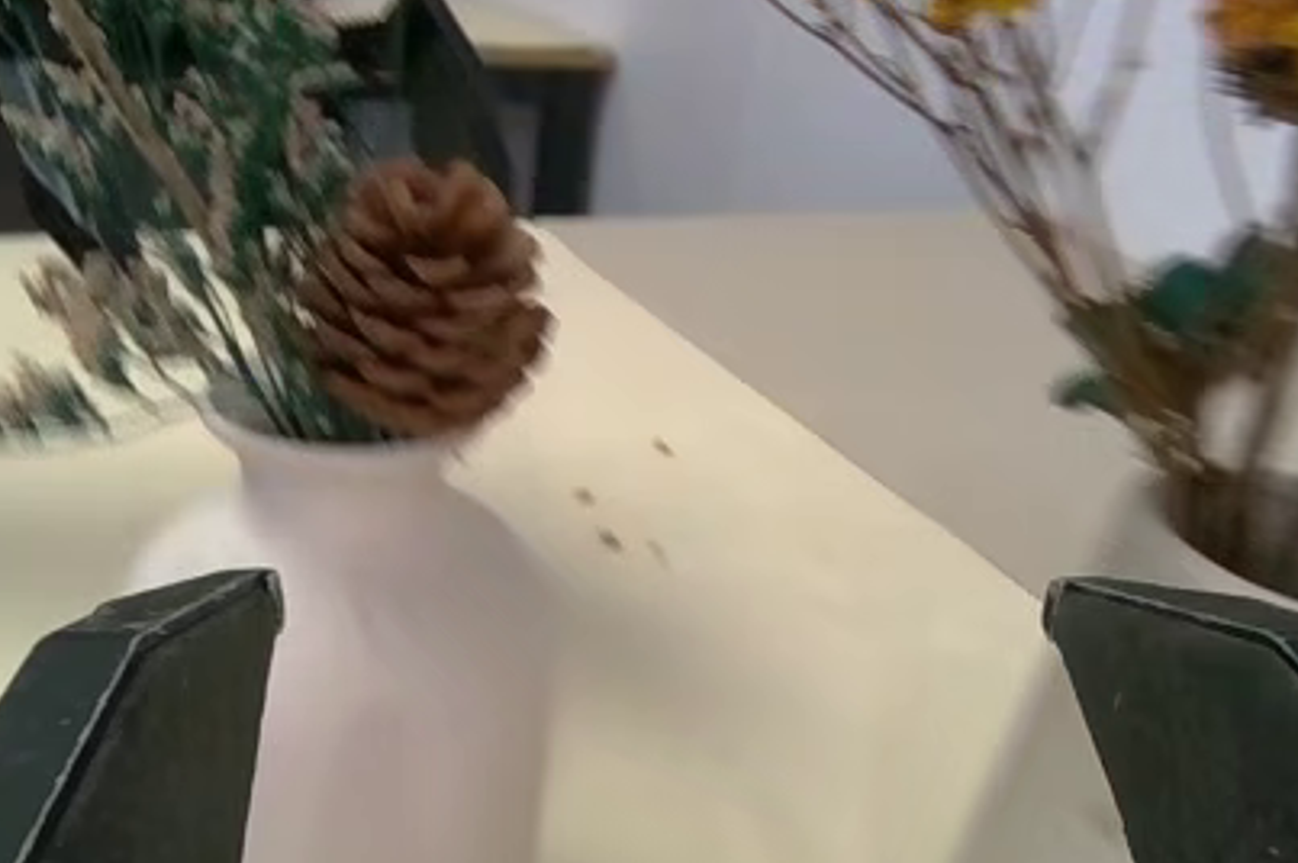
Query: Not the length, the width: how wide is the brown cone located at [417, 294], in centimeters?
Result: 3.7 cm or so.
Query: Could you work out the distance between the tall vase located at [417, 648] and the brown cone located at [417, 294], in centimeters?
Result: I get 5.7 cm.
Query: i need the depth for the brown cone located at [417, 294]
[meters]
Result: It's about 0.187 m away.
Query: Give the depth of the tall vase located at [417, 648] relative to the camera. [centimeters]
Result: Roughly 20.5 cm.
